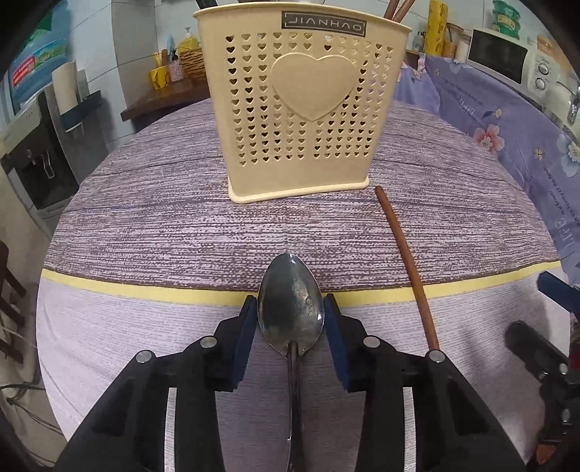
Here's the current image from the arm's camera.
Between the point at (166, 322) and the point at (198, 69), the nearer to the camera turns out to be the point at (166, 322).
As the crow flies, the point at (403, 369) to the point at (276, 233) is one hundred twenty-five millimetres.
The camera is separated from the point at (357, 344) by seventy-five millimetres.
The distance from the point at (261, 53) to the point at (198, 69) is six hundred eighty-nine millimetres.
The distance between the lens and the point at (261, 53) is ninety-two millimetres.
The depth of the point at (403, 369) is sixty-three millimetres.
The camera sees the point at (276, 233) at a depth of one hundred sixty-four millimetres.
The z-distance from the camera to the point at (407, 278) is one hundred forty-one millimetres.
